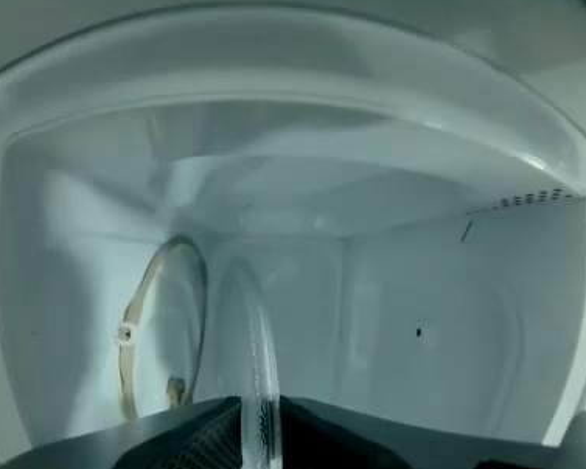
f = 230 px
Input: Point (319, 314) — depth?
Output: 256 mm.
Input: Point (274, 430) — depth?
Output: 76 mm.
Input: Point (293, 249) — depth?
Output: 263 mm.
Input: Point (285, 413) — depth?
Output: 77 mm.
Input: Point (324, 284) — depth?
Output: 263 mm.
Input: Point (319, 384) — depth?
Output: 242 mm.
